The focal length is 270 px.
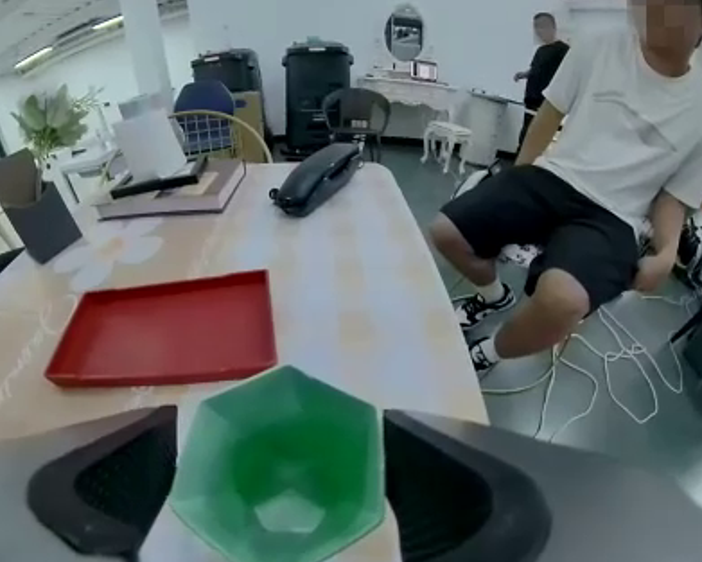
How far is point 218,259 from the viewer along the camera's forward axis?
272 millimetres

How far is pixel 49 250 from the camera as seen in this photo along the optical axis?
234 mm

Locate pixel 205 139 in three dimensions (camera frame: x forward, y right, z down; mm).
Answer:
(1399, -866, -903)

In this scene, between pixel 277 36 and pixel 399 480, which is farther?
pixel 277 36

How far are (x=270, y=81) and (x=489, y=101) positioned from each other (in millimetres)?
2198

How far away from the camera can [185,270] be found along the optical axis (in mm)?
255

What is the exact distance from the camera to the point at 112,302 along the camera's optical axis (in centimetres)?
20.0

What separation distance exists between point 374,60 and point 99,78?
3.851 metres

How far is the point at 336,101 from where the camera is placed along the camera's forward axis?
1.938m

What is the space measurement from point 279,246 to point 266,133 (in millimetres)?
2482

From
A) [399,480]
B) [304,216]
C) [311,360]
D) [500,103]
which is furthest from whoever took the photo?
[500,103]

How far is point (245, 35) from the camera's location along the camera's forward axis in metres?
1.874

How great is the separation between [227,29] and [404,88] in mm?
1784

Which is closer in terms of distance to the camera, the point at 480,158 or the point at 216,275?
the point at 216,275

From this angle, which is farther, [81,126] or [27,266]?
[81,126]

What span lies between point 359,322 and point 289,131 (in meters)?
2.350

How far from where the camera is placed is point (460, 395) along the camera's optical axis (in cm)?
18.9

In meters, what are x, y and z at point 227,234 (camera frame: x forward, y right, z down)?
(0.308, -0.151, -0.059)

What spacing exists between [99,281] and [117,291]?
0.217 feet

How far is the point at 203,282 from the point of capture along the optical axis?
0.226 metres

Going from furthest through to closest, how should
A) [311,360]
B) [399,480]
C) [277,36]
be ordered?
1. [277,36]
2. [311,360]
3. [399,480]

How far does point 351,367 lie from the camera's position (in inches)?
7.78

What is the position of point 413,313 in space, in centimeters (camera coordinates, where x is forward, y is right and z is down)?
(24.2, 5.5, 2.8)
